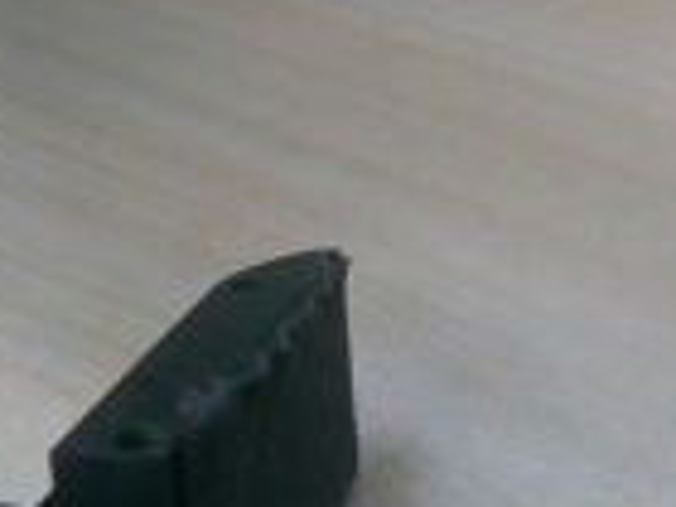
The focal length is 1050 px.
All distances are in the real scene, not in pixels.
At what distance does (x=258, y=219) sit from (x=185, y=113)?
0.022 metres

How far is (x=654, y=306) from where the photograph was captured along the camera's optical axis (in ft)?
0.366

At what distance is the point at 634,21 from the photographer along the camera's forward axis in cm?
13.7

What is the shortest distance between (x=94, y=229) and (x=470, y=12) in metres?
0.056

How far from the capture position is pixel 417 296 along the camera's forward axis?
119 millimetres

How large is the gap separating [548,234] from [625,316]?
0.014 m

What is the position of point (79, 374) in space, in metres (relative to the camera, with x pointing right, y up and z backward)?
(-0.027, -0.013, -0.124)

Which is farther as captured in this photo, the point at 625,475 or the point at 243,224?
the point at 243,224

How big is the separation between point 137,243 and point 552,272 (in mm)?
49

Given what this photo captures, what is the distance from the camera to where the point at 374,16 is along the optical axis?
5.80 inches

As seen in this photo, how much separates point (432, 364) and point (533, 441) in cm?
1.4

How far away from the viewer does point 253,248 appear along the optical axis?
0.422 feet

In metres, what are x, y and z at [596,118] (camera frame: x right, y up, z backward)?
(0.032, 0.017, -0.129)

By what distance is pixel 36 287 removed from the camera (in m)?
0.133

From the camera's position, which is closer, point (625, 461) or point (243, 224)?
point (625, 461)

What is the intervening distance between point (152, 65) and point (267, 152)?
24 millimetres

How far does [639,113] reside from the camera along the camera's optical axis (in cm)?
12.7

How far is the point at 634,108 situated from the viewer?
0.419 feet

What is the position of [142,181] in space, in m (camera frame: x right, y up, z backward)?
(-0.023, 0.009, -0.139)

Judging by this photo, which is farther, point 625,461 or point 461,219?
point 461,219

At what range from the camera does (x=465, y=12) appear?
0.145 m
